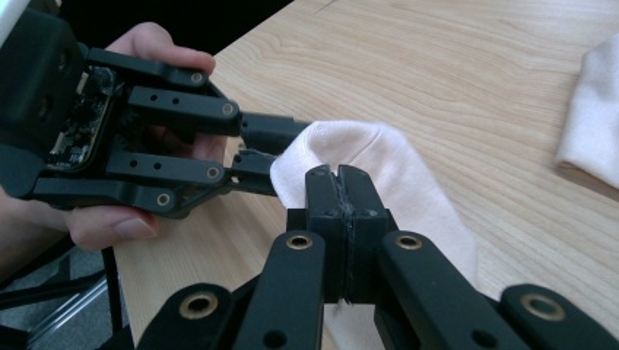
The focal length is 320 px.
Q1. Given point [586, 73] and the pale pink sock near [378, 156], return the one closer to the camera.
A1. The pale pink sock near [378, 156].

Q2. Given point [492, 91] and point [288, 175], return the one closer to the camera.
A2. Point [288, 175].

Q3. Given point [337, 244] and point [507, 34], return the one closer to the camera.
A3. Point [337, 244].

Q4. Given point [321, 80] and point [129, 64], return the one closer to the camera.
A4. Point [129, 64].

